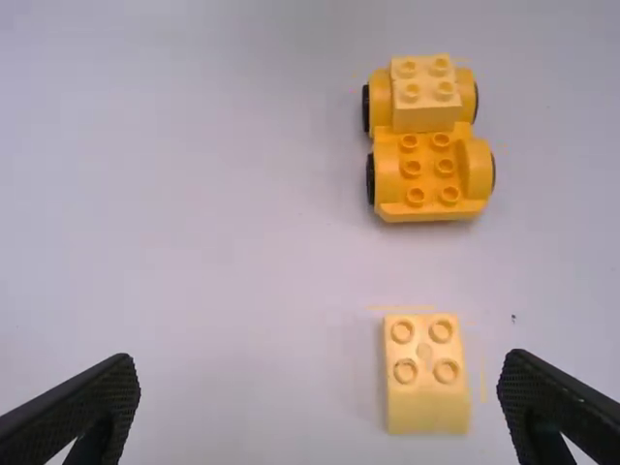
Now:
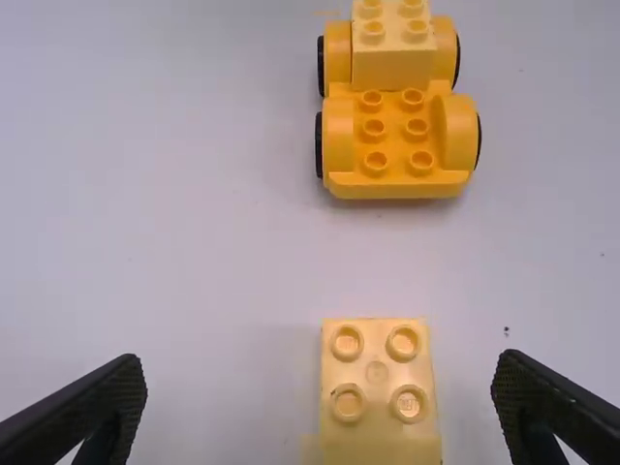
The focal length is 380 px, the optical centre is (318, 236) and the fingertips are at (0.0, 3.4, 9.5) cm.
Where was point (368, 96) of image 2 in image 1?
[406, 139]
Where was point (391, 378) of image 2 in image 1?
[434, 355]
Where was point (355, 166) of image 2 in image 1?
[400, 198]
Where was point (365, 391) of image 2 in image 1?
[417, 363]
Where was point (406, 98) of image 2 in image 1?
[436, 141]
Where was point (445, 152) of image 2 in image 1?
[467, 186]
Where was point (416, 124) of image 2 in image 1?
[445, 163]
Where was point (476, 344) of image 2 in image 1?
[492, 329]
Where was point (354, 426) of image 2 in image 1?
[411, 386]
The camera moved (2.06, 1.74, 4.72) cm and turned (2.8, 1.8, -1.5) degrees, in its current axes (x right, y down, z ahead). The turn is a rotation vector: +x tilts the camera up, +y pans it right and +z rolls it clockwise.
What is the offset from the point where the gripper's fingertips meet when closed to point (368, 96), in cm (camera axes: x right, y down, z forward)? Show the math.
In image 1: (406, 139)
Lens distortion: small
Without the rotation = (406, 139) rotated by (-2.8, -1.8, 1.5) degrees = (395, 161)
Parallax in y = 161 - 96 = 65 px
Pixels from centre = 161 - 236 = -75 px
Depth = (focal length * move down - pixels from centre * move ahead) / parallax = (380 * 1.74 - (-75) * 4.72) / 65 = (661.2 - (-354)) / 65 = 1015.2 / 65 = 15.6 cm
Right of the camera = (x - centre x) * depth / focal length = (368 - 318) * 15.6 / 380 = 2.1 cm
Down from the camera = (y - centre y) * depth / focal length = (96 - 236) * 15.6 / 380 = -5.7 cm
Offset = (right, down, depth) - fingertips = (2.1, -5.7, 15.6) - (0.0, 3.4, 9.5) = (2.1, -9.1, 6.1) cm
Would closing now pinch that exact spot? no
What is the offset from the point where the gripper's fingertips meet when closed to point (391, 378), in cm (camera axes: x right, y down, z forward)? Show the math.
In image 1: (434, 355)
Lens distortion: small
Without the rotation = (434, 355) rotated by (-2.8, -1.8, 1.5) degrees = (419, 377)
Parallax in x = 419 - 391 = 28 px
Pixels from centre = 419 - 318 = 101 px
Depth = (focal length * move right - pixels from centre * move ahead) / parallax = (380 * 2.06 - 101 * 4.72) / 28 = (782.8 - 476.72) / 28 = 306.08 / 28 = 10.9 cm
Right of the camera = (x - centre x) * depth / focal length = (391 - 318) * 10.9 / 380 = 2.1 cm
Down from the camera = (y - centre y) * depth / focal length = (378 - 236) * 10.9 / 380 = 4.1 cm
Offset = (right, down, depth) - fingertips = (2.1, 4.1, 10.9) - (0.0, 3.4, 9.5) = (2.1, 0.7, 1.4) cm
Would closing now pinch that exact spot? maybe
